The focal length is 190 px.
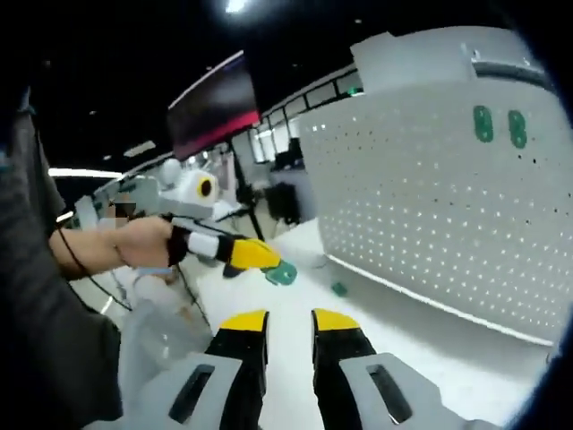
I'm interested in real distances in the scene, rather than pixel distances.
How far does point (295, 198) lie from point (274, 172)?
593mm

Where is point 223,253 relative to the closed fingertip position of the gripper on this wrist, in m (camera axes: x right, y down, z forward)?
(-0.081, -0.023, 0.061)

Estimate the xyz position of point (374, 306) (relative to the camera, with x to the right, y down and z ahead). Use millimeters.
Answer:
(164, 165, 317)

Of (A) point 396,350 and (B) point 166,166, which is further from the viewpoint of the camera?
(A) point 396,350

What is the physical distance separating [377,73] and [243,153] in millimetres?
4123

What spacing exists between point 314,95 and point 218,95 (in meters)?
4.059

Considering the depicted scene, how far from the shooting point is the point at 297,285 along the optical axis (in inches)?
17.45

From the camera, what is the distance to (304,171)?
248.8 cm

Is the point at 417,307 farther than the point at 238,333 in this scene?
Yes

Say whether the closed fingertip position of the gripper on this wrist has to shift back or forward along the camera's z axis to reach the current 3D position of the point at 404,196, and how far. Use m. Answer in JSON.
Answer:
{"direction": "forward", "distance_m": 0.128}

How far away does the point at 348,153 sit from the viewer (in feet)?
1.030

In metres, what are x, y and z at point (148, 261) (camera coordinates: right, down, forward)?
(-0.198, 0.055, 0.207)

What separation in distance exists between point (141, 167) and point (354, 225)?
6060 mm

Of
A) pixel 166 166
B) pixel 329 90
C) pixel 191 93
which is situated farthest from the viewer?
pixel 329 90

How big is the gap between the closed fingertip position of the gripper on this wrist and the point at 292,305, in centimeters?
28.5

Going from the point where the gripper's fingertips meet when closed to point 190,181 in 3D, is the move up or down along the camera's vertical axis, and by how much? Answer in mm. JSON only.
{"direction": "up", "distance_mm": 105}

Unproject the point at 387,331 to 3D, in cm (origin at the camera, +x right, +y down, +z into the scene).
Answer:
(16.7, 18.8, 25.7)

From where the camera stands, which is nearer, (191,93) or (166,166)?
(166,166)

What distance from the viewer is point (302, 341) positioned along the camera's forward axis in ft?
0.955

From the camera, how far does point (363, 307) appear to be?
0.324m

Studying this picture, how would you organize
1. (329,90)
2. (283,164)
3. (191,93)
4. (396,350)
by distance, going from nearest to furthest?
(396,350) < (191,93) < (283,164) < (329,90)

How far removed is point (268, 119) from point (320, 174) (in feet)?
18.574

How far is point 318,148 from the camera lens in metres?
0.372

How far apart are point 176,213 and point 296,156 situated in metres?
2.881

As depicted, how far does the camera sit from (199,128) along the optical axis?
729 mm

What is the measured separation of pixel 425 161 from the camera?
20.1 cm

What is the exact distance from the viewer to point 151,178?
14.260ft
